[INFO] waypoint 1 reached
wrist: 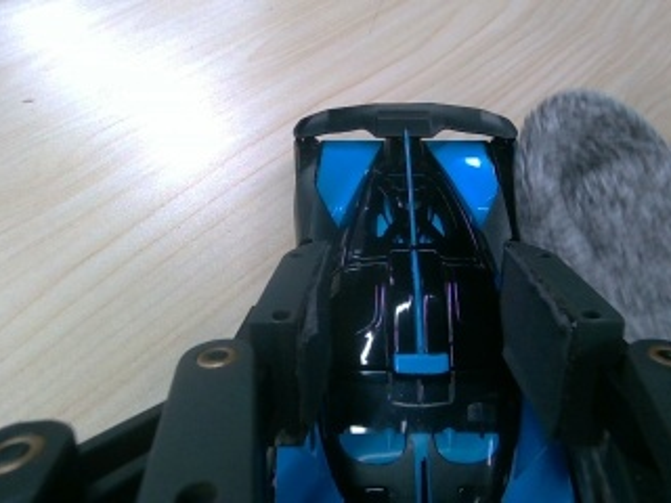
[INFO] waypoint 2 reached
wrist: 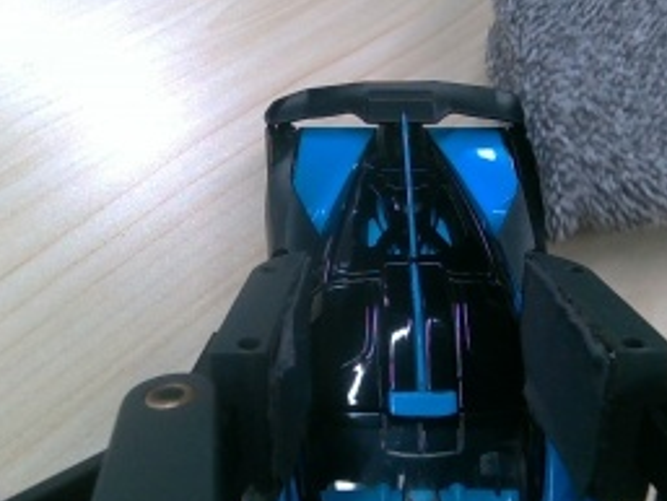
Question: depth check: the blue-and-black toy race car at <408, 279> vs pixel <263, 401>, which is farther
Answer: blue-and-black toy race car at <408, 279>

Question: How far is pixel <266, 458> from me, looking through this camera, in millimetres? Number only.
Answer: 72

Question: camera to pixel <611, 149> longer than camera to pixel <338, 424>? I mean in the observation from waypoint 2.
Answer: yes

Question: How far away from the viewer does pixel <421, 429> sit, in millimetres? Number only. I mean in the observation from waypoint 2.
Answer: 84

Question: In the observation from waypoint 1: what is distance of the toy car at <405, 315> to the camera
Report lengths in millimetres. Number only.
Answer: 89

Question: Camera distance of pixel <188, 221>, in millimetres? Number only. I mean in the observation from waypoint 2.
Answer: 165

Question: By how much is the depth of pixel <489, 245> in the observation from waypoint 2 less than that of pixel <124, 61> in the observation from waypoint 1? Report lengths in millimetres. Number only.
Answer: 125

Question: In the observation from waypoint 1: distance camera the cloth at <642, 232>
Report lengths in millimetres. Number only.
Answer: 109

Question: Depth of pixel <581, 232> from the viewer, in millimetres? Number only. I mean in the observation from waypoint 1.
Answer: 101

